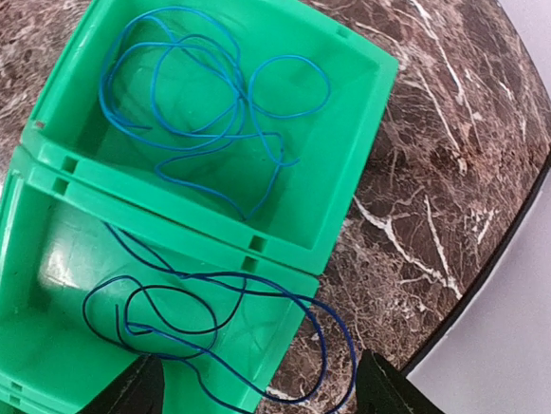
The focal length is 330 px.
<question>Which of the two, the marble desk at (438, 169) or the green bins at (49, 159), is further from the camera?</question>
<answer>marble desk</answer>
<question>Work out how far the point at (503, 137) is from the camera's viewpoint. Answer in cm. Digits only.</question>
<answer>28.4</answer>
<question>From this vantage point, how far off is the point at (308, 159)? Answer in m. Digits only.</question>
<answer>0.202</answer>
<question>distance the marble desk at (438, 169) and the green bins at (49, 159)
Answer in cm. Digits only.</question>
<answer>28.0</answer>
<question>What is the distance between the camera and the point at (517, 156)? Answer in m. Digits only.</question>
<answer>0.294</answer>
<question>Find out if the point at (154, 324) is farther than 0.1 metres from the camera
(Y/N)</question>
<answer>Y</answer>
